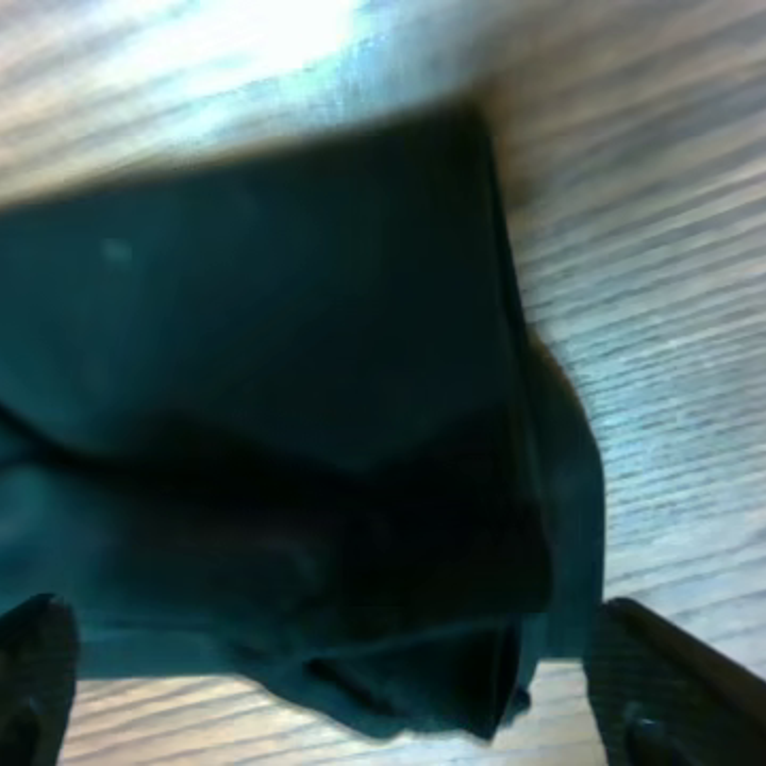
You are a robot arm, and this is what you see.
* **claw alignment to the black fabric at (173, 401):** 3.5 cm left, 0.4 cm up.
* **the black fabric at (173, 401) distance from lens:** 15.1 cm.
